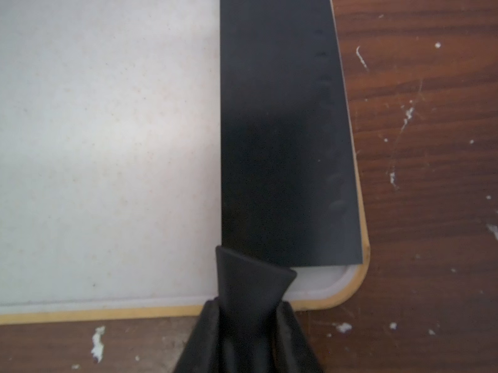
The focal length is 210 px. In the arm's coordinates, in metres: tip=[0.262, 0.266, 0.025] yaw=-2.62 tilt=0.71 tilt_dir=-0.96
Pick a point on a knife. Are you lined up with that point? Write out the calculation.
Knife: pixel (282, 145)
Where the gripper would land, going straight down: (239, 305)
Gap right in the picture ≈ 0.022 m
Gap up in the picture ≈ 0.072 m
Picture right, in the arm's axes = (cos(yaw), sin(yaw)) = (cos(-2.62), sin(-2.62)) = (-0.867, -0.498)
Picture up, in the arm's axes = (-sin(yaw), cos(yaw)) = (0.498, -0.867)
Move = gap right × picture right + gap up × picture up = 0.022 × (-0.867, -0.498) + 0.072 × (0.498, -0.867) = (0.017, -0.073) m
Goal = tip + move = (0.262, 0.266) + (0.017, -0.073) = (0.279, 0.193) m
Distance to move = √(0.017² + (-0.073)²) = 0.075 m
Lined up (within 0.02 m)? 0.075 ≥ 0.02, so no
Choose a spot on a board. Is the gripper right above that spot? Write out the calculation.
Board: pixel (61, 145)
Where the gripper would land, going straight down: (239, 305)
Gap right in the picture ≈ -0.103 m
Gap up in the picture ≈ 0.075 m
Picture right, in the arm's axes = (cos(yaw), sin(yaw)) = (cos(-2.62), sin(-2.62)) = (-0.867, -0.498)
Picture up, in the arm's axes = (-sin(yaw), cos(yaw)) = (0.498, -0.867)
Move = gap right × picture right + gap up × picture up = -0.103 × (-0.867, -0.498) + 0.075 × (0.498, -0.867) = (0.127, -0.014) m
Goal = tip + move = (0.262, 0.266) + (0.127, -0.014) = (0.389, 0.252) m
Distance to move = √(0.127² + (-0.014)²) = 0.128 m
Lined up (within 0.02 m)? 0.128 ≥ 0.02, so no
